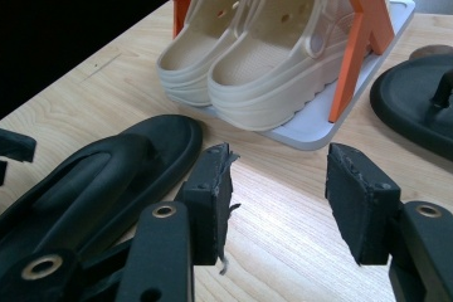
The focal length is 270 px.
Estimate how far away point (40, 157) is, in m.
0.356
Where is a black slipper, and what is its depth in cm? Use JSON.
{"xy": [77, 210], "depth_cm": 20.5}
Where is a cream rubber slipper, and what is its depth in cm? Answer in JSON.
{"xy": [257, 59], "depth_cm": 28.9}
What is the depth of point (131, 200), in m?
0.237
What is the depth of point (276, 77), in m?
0.233
